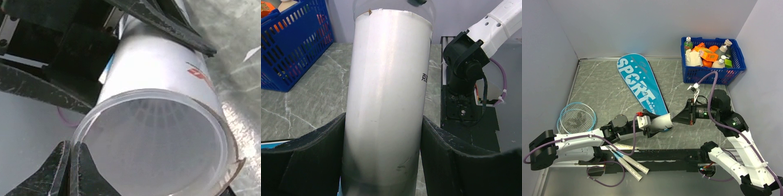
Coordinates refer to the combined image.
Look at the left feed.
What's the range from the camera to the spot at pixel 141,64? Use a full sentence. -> Relative to the camera, the spot at pixel 141,64 sits at a depth of 17.3cm.
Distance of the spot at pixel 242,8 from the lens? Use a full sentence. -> From the viewpoint of this photo, the spot at pixel 242,8 is 44.9cm away.
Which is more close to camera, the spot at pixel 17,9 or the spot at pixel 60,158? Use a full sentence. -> Measured from the camera, the closer of the spot at pixel 17,9 and the spot at pixel 60,158 is the spot at pixel 60,158.
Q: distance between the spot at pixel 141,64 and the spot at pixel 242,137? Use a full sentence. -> The distance from the spot at pixel 141,64 to the spot at pixel 242,137 is 27.7cm.
